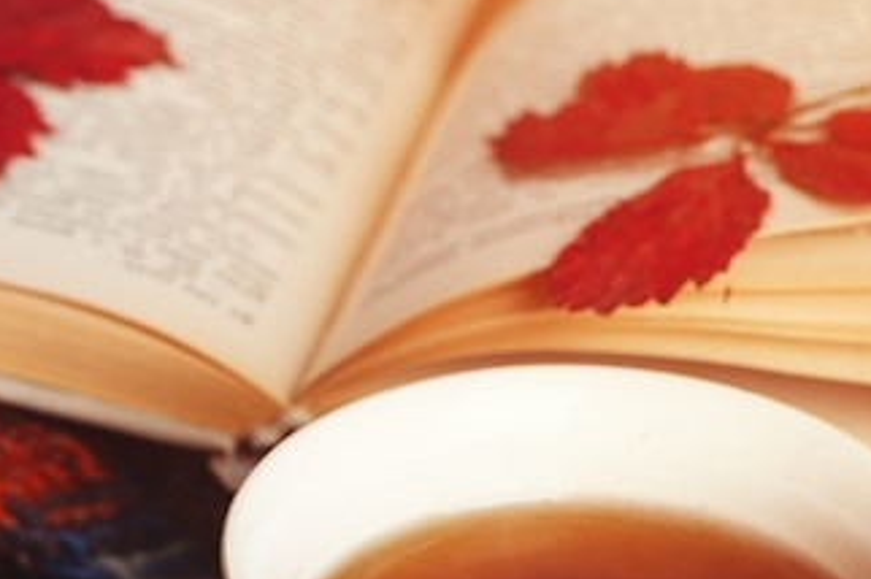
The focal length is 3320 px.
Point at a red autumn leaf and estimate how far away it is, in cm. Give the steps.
Pixel: (645, 112)
Endpoints: (493, 142), (788, 82)
Size in pixels = sqrt((788 - 493)**2 + (142 - 82)**2) = 301 px
Physical size ~ 5.5 cm
Distance = focal length * physical size / size in pixels = 3320 * 5.5 / 301 = 60.7 cm
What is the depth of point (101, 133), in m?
0.636
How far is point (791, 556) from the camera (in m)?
0.482
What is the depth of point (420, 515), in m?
0.495
